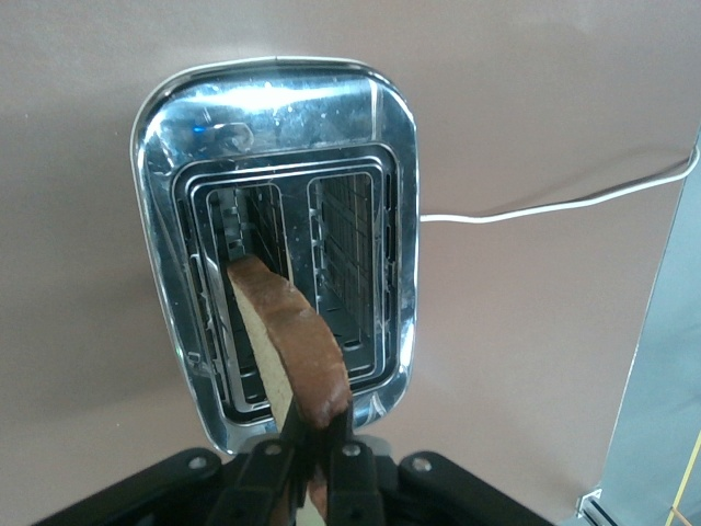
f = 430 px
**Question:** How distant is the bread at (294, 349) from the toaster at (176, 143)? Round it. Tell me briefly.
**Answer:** Somewhere around 12 cm.

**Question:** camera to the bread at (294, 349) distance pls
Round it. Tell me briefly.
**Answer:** About 14 cm.

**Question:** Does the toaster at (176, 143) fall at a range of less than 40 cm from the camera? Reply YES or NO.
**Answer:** YES.

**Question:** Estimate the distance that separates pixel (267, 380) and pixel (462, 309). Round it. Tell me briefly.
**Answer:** Roughly 41 cm.

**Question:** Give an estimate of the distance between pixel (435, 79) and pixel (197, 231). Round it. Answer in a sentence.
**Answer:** I'd say 31 cm.

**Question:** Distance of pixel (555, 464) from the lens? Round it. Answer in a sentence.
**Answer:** Pixel (555, 464) sits about 79 cm away.

